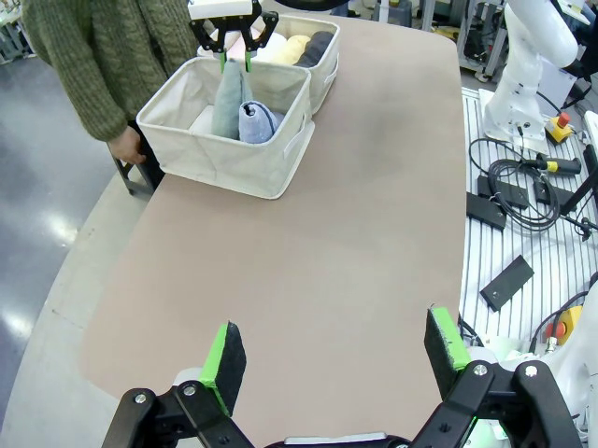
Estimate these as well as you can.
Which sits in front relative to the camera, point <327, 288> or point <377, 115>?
point <327, 288>
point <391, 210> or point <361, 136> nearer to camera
point <391, 210>
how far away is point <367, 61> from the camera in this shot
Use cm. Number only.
82.3
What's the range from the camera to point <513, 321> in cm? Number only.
60.8
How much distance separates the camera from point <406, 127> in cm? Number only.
69.5
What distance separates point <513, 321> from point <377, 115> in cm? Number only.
54.9
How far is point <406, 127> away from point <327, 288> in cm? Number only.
40.6
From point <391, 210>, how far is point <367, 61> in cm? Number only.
47.7
